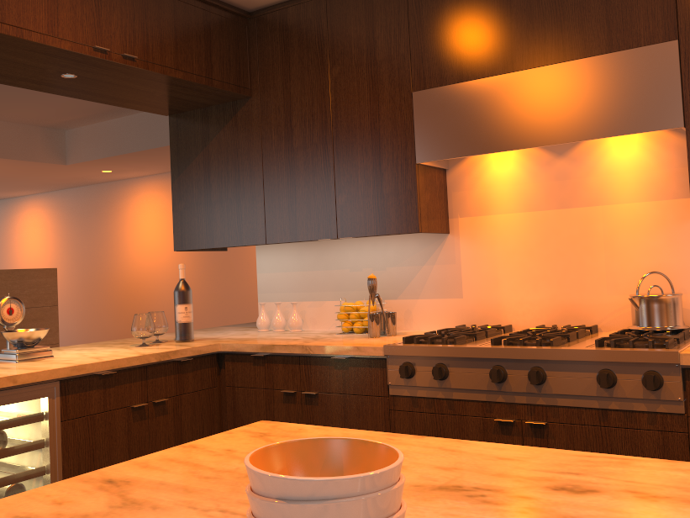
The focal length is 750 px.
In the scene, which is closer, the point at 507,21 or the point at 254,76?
the point at 507,21

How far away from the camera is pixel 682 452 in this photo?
2407 mm

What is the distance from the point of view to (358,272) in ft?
12.5

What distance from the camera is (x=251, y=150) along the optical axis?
380cm

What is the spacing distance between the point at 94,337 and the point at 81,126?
3.34 m

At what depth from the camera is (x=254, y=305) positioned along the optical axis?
8.78m

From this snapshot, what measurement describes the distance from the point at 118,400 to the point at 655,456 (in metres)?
1.98

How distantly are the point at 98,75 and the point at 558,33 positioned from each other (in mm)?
1952

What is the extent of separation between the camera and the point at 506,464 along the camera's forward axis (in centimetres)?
116

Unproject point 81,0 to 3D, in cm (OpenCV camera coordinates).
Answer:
(-105, -104, 293)

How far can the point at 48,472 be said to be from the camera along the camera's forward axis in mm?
2702

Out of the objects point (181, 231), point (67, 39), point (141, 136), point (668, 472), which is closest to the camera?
point (668, 472)

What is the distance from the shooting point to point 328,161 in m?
3.54

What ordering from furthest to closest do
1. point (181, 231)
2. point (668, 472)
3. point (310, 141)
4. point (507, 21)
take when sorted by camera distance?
point (181, 231) → point (310, 141) → point (507, 21) → point (668, 472)

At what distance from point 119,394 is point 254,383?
0.63 metres

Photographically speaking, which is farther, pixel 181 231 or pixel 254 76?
pixel 181 231

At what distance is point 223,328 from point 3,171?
5.66 meters

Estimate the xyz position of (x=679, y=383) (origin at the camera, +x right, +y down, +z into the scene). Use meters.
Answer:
(1.05, 0.39, 2.40)

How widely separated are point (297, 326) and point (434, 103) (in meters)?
1.37

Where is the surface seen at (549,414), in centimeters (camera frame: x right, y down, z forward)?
(71, 54, 264)

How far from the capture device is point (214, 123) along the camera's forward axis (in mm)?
3936

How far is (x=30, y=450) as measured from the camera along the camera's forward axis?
265 centimetres

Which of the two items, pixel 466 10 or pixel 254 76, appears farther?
pixel 254 76
